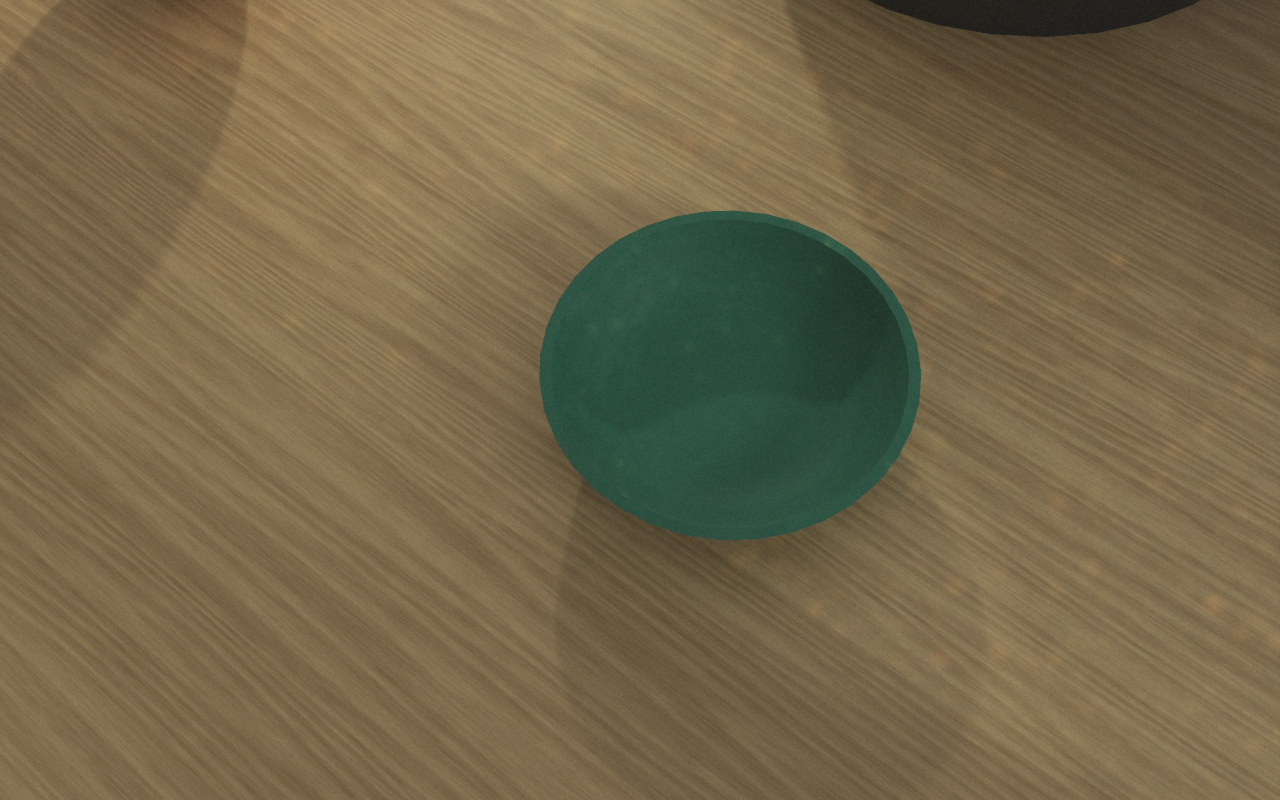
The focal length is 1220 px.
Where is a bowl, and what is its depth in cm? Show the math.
Pixel: (730, 375)
Endpoints: (540, 375), (920, 375)
Span in the image = 920 - 540 = 380 px
Physical span: about 9.5 cm
Distance from the camera = focal length * physical span / span in the image = 1220 * 9.5 / 380 = 30.5 cm
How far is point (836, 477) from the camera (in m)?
0.301
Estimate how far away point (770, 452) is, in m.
0.313
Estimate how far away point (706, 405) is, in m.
0.320
